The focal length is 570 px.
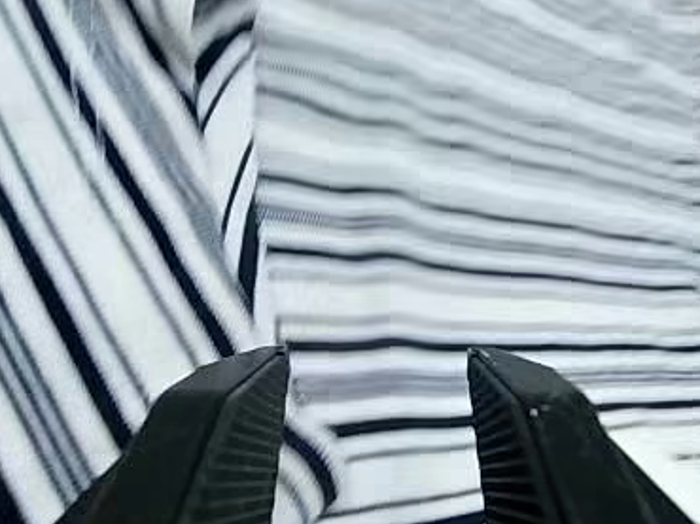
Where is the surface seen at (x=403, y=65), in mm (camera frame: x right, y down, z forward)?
(18, -62, 190)

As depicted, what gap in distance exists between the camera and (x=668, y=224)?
0.727 ft

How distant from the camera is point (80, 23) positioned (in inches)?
5.24

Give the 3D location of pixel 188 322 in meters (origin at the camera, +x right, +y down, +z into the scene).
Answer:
(-0.033, 0.013, 0.118)

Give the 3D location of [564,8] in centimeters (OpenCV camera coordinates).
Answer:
(9.1, -10.6, 25.0)

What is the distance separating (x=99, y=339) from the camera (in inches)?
4.34

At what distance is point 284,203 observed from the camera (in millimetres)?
145

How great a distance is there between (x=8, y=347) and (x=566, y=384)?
0.09 meters

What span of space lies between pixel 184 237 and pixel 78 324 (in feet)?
0.09

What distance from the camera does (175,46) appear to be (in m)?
0.14

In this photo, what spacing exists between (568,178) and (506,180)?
0.103 ft

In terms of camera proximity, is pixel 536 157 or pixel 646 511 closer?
pixel 646 511

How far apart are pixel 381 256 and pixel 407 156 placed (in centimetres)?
3.8

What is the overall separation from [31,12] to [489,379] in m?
0.12

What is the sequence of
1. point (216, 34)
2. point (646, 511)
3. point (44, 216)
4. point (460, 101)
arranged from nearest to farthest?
point (646, 511)
point (44, 216)
point (216, 34)
point (460, 101)

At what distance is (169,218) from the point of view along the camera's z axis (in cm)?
12.5

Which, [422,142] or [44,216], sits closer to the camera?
[44,216]

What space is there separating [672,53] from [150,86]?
0.25 meters

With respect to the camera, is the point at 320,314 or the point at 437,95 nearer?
the point at 320,314

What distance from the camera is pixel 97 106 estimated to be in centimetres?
12.8

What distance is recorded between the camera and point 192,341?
0.12 metres

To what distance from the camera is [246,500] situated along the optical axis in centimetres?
7.4

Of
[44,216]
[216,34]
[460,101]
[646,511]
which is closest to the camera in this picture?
[646,511]
